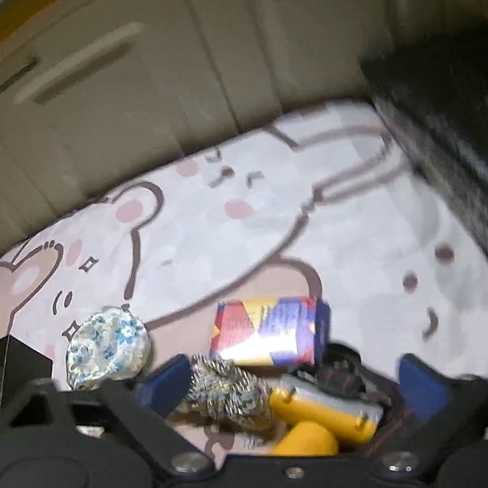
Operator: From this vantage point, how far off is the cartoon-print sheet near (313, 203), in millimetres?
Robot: About 380 mm from the camera.
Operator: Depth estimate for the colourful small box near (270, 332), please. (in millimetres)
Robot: 279 mm.
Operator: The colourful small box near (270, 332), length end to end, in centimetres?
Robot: 9.4 cm.
